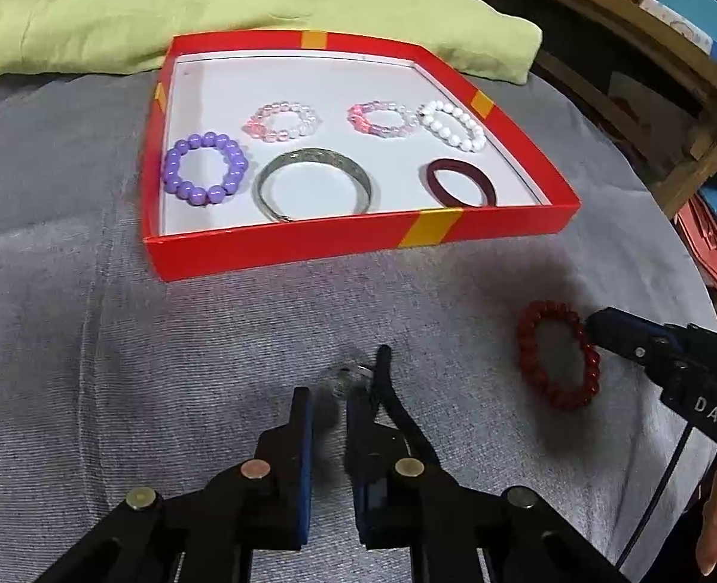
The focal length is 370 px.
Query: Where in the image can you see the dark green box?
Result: I can't answer that: there isn't a dark green box in the photo.
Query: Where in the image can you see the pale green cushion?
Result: (182, 13)
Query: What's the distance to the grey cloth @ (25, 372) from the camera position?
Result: The grey cloth @ (25, 372) is at a depth of 10.8 centimeters.
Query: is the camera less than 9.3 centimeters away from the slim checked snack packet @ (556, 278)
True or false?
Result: This photo doesn't show any slim checked snack packet.
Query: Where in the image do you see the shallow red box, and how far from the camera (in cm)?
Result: (355, 243), 17.7 centimeters
